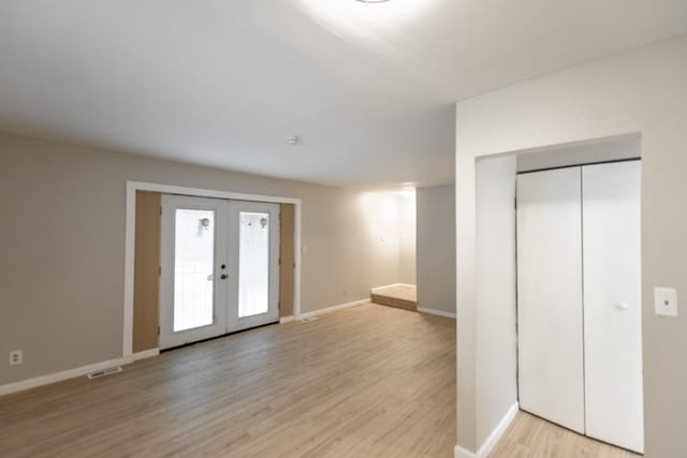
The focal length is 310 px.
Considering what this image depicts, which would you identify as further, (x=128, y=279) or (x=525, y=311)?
(x=128, y=279)

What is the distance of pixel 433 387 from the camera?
3.15 metres

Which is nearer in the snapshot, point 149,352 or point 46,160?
point 46,160

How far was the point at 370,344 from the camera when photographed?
14.3 ft

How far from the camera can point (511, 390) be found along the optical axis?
259 centimetres

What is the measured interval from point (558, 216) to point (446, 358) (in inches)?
89.2

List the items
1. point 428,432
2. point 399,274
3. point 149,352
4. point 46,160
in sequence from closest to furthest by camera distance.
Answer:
point 428,432 < point 46,160 < point 149,352 < point 399,274

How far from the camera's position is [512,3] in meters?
1.23

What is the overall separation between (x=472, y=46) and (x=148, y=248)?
408cm

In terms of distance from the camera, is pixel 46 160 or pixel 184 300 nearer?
pixel 46 160

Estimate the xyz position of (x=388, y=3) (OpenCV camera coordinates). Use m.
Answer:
(0.18, -0.91, 1.24)

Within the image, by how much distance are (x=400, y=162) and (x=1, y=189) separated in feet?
13.8

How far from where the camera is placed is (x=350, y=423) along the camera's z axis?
2.55m

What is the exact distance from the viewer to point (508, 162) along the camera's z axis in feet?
8.38

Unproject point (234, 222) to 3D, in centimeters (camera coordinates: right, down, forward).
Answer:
(-168, -10, 475)

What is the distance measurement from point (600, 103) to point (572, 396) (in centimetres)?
216

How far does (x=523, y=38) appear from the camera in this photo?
1.46 meters

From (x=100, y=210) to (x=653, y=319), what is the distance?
15.6 feet

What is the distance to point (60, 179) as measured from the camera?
3.26 meters

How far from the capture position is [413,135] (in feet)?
9.71

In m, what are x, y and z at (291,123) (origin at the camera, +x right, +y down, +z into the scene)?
(-0.45, -0.90, 2.64)

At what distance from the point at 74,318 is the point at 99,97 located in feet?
8.26

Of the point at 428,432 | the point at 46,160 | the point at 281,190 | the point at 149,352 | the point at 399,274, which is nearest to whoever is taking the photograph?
the point at 428,432
